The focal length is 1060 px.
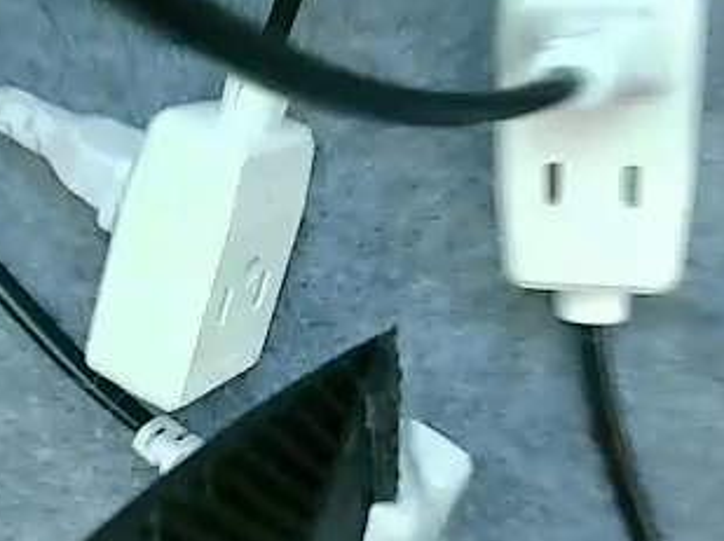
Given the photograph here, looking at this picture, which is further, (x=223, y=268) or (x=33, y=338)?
(x=33, y=338)

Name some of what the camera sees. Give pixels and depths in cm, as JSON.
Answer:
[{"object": "socket block", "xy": [596, 211], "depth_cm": 15.7}]

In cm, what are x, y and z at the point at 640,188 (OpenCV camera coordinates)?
(4.1, -1.2, 15.4)

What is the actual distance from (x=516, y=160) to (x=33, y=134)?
8.5 centimetres

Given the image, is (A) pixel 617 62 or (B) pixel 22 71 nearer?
(A) pixel 617 62

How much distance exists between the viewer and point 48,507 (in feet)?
0.752

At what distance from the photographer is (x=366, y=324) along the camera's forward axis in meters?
0.195

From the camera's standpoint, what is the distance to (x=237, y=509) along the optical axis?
10.3 cm

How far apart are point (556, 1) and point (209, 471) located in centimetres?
8.1

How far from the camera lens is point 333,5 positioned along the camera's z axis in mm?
178

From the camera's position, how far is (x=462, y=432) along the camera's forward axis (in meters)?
0.197

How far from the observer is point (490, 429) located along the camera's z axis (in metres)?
0.195

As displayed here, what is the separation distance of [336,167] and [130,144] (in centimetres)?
3.5

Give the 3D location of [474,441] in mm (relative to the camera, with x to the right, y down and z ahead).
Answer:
(21, 32, 197)

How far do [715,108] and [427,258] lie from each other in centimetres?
5.6

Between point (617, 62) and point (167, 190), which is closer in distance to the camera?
point (617, 62)

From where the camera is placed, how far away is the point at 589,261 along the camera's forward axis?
0.161 metres

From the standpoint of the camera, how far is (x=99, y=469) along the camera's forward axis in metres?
0.223
